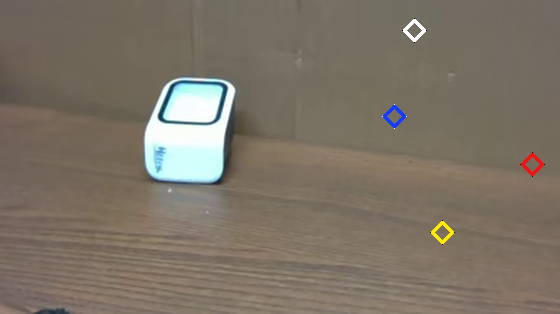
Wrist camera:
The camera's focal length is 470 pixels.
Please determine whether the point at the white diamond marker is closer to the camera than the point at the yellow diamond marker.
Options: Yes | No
No
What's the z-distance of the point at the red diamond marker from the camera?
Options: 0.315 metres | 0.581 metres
0.581 metres
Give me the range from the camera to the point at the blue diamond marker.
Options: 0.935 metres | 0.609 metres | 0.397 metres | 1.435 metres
0.609 metres
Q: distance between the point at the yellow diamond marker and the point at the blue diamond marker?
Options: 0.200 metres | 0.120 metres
0.200 metres
